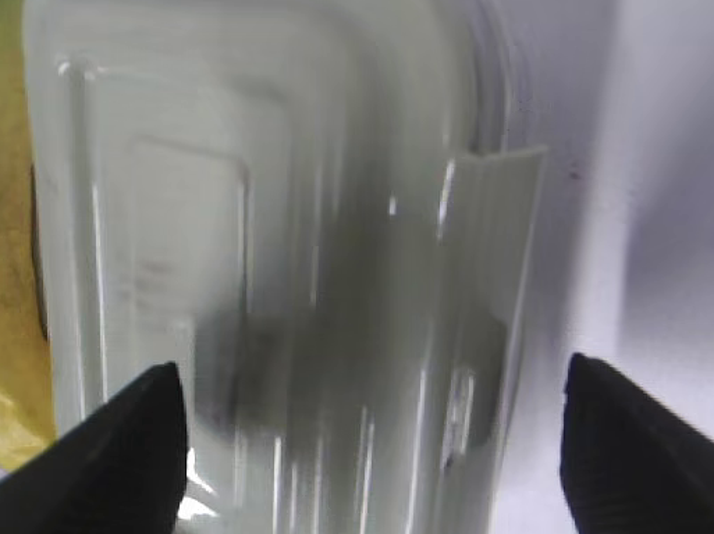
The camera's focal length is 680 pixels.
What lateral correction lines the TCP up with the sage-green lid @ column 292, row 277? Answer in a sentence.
The off-center distance of the sage-green lid @ column 292, row 277 from the gripper centerline is 0.013m left.
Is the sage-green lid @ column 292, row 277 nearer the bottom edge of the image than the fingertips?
No.
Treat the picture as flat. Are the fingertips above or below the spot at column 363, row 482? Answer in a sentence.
In the picture, the fingertips are above the spot at column 363, row 482.
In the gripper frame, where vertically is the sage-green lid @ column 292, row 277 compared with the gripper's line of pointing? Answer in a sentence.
Relative to where the jaws point in the wrist view, the sage-green lid @ column 292, row 277 is 0.026m up.
